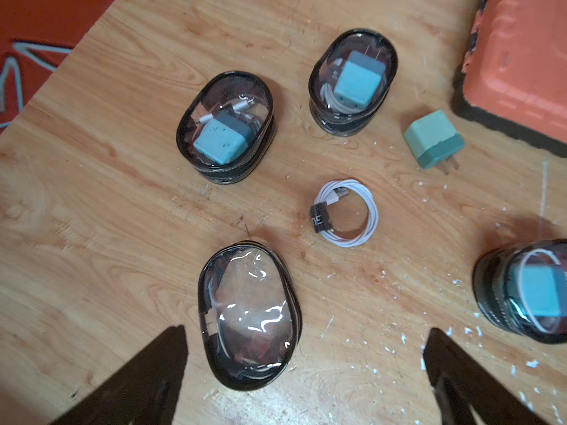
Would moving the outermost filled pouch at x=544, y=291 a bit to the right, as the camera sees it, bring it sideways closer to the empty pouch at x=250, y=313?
no
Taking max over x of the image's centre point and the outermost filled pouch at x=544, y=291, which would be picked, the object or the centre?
the object
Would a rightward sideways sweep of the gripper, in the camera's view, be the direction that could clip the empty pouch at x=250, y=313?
no
